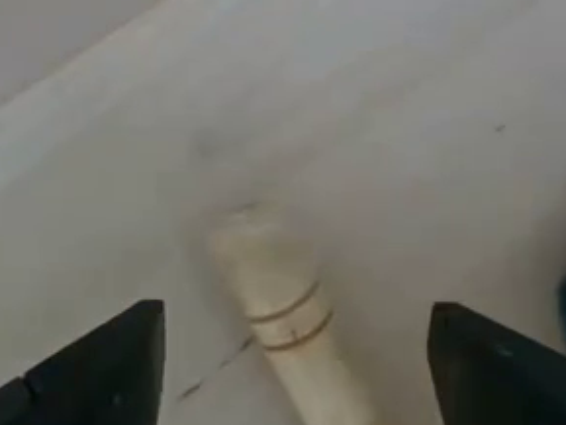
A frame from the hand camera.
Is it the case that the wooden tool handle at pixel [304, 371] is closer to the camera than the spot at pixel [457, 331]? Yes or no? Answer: No
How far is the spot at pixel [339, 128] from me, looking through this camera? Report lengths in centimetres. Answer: It's roughly 14.7 centimetres from the lens.
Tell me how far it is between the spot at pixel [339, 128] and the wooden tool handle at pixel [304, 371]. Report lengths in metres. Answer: Looks like 0.055 metres.
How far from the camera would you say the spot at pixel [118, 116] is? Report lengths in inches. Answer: It's 5.3 inches away.
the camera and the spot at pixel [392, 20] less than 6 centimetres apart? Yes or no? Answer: No
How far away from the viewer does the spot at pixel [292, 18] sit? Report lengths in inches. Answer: Its depth is about 5.6 inches.
